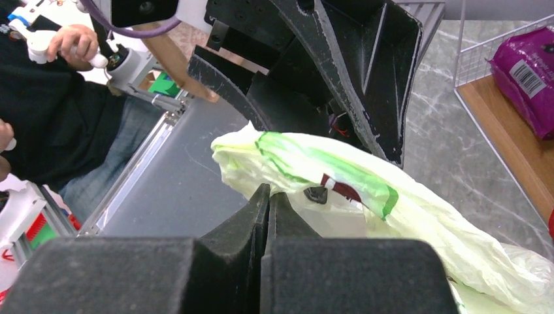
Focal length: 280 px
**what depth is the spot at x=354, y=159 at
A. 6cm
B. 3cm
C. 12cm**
C

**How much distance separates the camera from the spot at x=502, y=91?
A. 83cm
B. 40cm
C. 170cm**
B

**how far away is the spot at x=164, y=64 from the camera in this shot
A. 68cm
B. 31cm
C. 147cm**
A

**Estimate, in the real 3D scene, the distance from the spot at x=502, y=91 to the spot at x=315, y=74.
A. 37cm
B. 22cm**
A

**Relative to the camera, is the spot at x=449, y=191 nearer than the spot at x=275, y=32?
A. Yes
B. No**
B

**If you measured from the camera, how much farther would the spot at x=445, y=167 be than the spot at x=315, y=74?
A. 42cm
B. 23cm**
B

